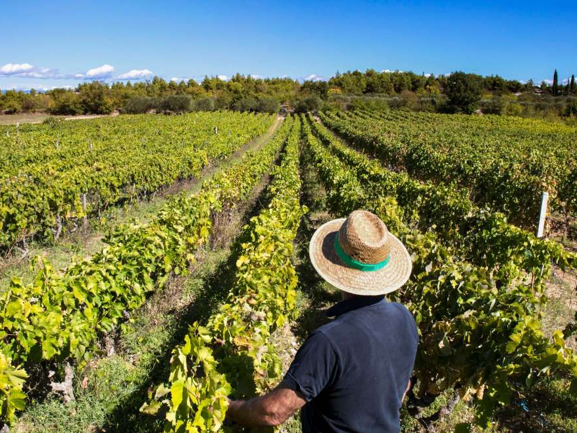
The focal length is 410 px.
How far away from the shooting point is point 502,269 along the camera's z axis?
6201 mm

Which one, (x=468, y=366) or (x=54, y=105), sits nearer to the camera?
(x=468, y=366)

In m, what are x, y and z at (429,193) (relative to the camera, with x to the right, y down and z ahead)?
(3.15, -0.52, 9.35)

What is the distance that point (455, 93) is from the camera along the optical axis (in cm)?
8088

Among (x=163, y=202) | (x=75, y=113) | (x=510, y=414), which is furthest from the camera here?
(x=75, y=113)

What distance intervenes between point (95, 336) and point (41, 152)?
1554 cm

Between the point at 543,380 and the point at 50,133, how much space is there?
1363 inches

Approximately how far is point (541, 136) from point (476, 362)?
47167mm

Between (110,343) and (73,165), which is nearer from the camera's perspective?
(110,343)

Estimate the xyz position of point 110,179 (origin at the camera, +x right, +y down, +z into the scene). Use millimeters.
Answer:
(-4712, -965, 10570)

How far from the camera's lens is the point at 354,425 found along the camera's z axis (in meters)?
1.98

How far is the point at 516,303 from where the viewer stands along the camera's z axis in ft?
12.1

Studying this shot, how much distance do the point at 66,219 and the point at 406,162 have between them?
1520cm

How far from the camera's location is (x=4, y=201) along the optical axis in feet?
24.9

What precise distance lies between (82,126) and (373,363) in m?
47.4

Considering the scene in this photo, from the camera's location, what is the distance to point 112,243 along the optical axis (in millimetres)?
5306

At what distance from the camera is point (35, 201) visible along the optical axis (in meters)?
7.95

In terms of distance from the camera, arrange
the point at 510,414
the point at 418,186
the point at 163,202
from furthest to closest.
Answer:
the point at 163,202 > the point at 418,186 > the point at 510,414

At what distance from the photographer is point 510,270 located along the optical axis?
238 inches

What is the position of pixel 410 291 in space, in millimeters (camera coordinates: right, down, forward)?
(1527, 950, 5256)

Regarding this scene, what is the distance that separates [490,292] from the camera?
3993 mm

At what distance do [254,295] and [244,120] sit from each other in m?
48.1

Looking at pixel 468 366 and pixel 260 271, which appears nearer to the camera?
pixel 468 366
